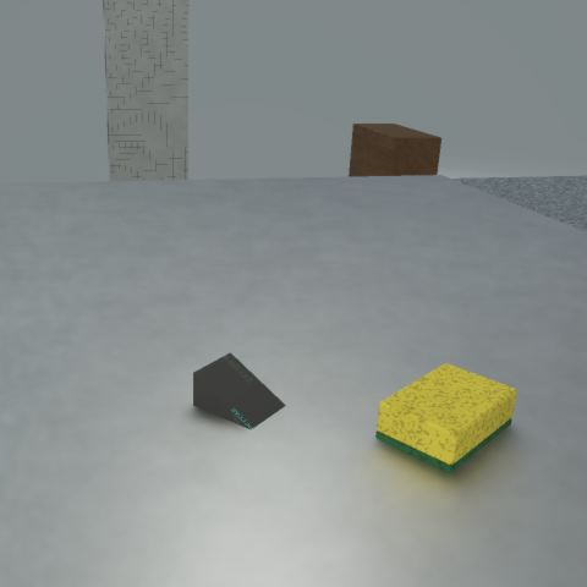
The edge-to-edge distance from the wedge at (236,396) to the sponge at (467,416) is 8cm.
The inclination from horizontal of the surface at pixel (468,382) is 0°.
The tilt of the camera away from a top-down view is 70°.
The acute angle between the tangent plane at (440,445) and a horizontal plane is 90°.
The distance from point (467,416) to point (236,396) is 18cm.
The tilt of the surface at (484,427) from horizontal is 90°.
